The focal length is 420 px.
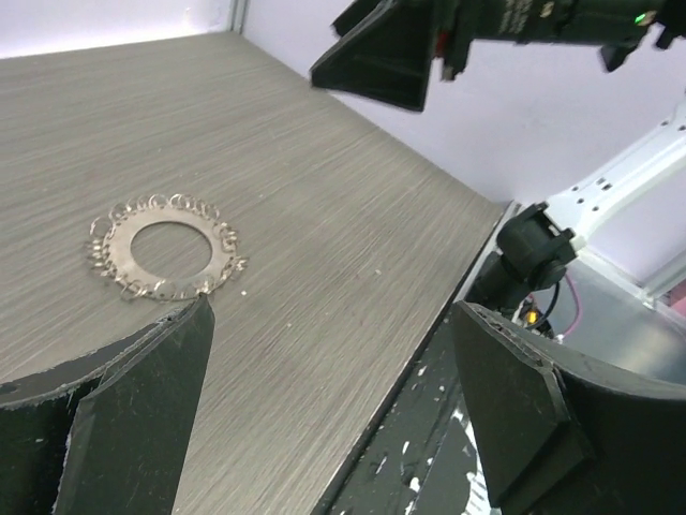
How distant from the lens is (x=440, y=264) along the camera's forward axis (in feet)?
2.03

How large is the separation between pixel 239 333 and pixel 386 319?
0.18m

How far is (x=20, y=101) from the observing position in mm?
546

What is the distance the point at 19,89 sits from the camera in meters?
0.56

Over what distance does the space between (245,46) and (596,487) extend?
99.2cm

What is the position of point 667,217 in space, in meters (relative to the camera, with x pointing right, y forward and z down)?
(0.548, 0.706, -0.072)

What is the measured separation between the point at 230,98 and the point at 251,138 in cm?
11.9

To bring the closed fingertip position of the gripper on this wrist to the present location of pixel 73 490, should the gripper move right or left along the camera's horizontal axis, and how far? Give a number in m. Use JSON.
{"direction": "left", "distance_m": 0.042}

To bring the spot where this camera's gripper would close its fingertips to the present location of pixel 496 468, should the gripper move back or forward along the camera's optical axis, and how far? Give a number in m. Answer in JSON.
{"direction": "back", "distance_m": 0.039}

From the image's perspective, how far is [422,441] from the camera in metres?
0.42

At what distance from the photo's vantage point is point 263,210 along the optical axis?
565mm

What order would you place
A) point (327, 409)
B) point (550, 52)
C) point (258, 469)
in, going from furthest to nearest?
point (550, 52) > point (327, 409) > point (258, 469)

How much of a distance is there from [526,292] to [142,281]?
0.46 meters

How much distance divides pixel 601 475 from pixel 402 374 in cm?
41.2

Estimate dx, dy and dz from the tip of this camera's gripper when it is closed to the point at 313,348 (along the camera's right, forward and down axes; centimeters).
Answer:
(-2.9, 29.8, 7.6)

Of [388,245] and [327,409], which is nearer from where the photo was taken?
[327,409]

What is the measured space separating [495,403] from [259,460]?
299 mm

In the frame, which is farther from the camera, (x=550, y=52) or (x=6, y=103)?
(x=550, y=52)

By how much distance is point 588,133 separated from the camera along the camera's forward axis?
0.70 metres

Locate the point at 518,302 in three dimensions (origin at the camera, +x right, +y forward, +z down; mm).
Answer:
(236, 567, 57)

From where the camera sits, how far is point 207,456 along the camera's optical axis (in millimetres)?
344

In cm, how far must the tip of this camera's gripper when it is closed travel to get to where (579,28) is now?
24.1

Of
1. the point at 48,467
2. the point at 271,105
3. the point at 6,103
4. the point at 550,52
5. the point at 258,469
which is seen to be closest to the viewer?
the point at 48,467

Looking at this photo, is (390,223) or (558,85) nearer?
(390,223)

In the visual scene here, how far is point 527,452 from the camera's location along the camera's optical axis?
0.09 meters

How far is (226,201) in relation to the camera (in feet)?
1.82

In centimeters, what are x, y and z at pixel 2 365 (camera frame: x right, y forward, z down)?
(-27.7, 33.7, 8.5)
